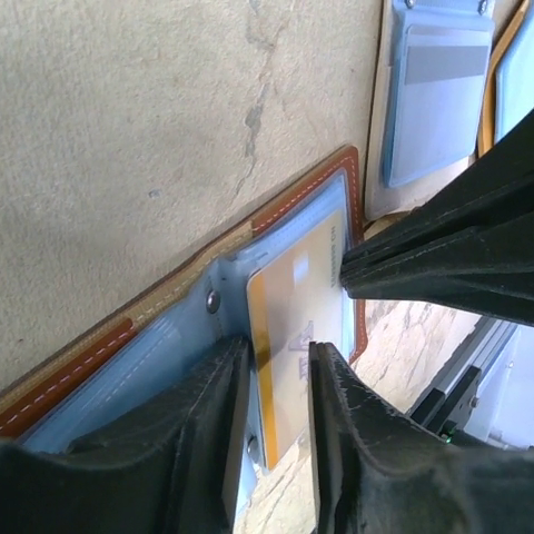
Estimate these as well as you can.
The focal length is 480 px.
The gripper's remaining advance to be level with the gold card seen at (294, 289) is 2 cm.
